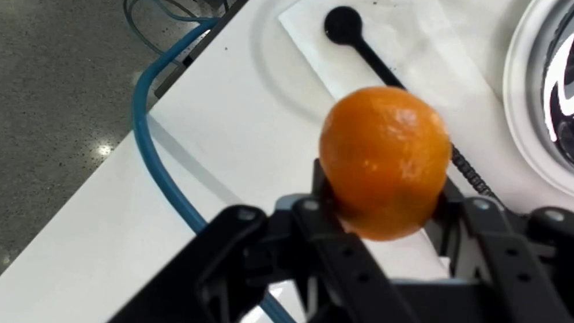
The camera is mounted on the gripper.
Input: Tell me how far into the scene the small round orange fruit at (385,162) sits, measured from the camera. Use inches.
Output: Estimated at 5.4 inches.
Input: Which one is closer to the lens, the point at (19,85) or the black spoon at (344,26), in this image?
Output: The black spoon at (344,26) is nearer the lens.
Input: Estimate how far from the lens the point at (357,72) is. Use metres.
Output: About 0.247 metres from the camera.
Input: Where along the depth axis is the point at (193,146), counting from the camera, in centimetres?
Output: It's 26.2 centimetres away.
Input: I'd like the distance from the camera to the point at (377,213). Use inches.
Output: Close to 5.6 inches.
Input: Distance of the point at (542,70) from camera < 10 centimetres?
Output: No.
